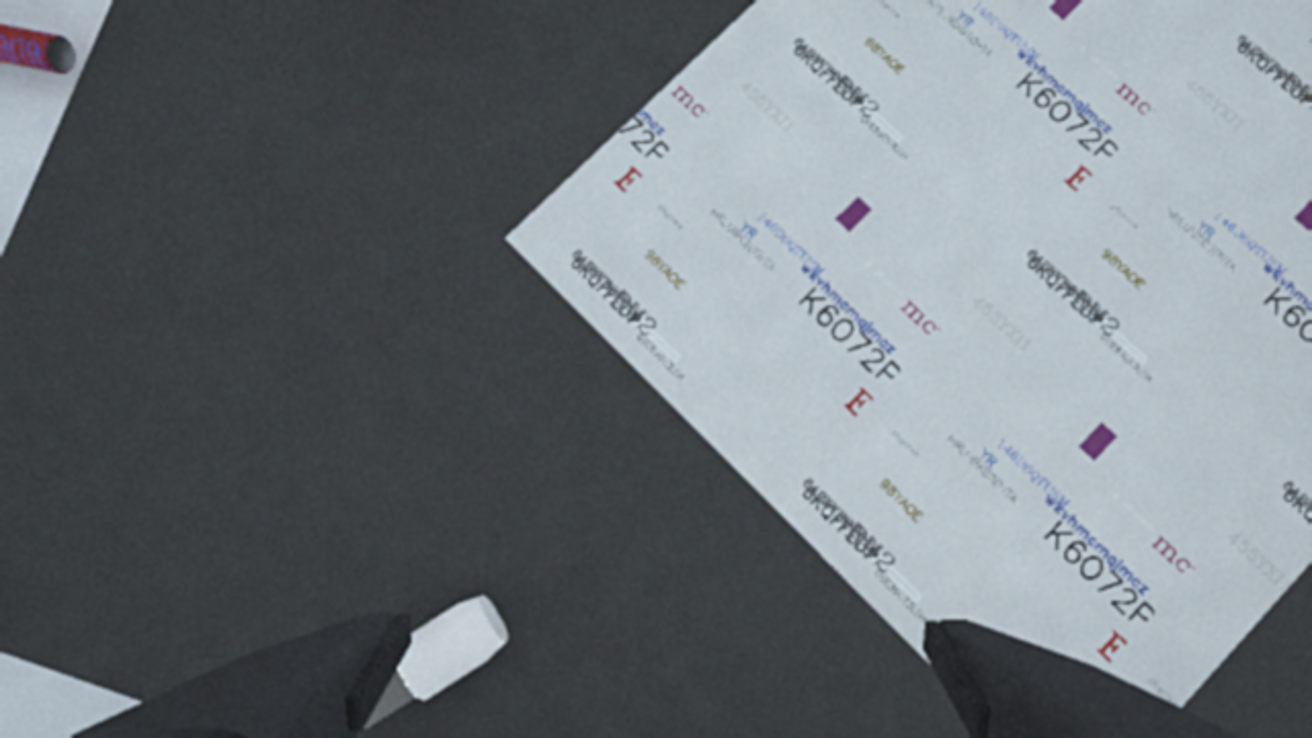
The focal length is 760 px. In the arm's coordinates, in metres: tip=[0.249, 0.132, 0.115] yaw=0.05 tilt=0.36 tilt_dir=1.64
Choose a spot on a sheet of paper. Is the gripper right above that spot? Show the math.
Sheet of paper: at (987, 304)
Spot straight below the gripper: (667, 584)
Error right in the image ≈ 0.086 m
Error up in the image ≈ 0.076 m
Image right, in the arm's axes = (cos(yaw), sin(yaw)) = (cos(0.05), sin(0.05)) = (0.999, 0.050)
Image up, in the arm's axes = (-sin(yaw), cos(yaw)) = (-0.050, 0.999)
Move = error right * image right + error up * image up = 0.086 * (0.999, 0.050) + 0.076 * (-0.050, 0.999) = (0.082, 0.080) m
Goal = tip + move = (0.249, 0.132) + (0.082, 0.080) = (0.331, 0.212) m
Length of the move = sqrt(0.082^2 + 0.080^2) = 0.115 m
Lined up (within 0.02 m)? 0.115 >= 0.02, so no
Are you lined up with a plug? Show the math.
Plug: at (443, 654)
Spot straight below the gripper: (667, 584)
Error right in the image ≈ -0.054 m
Error up in the image ≈ -0.015 m
Image right, in the arm's axes = (cos(yaw), sin(yaw)) = (cos(0.05), sin(0.05)) = (0.999, 0.050)
Image up, in the arm's axes = (-sin(yaw), cos(yaw)) = (-0.050, 0.999)
Move = error right * image right + error up * image up = -0.054 * (0.999, 0.050) + (-0.015) * (-0.050, 0.999) = (-0.053, -0.018) m
Goal = tip + move = (0.249, 0.132) + (-0.053, -0.018) = (0.196, 0.114) m
Length of the move = sqrt((-0.053)^2 + (-0.018)^2) = 0.056 m
Lined up (within 0.02 m)? 0.056 >= 0.02, so no
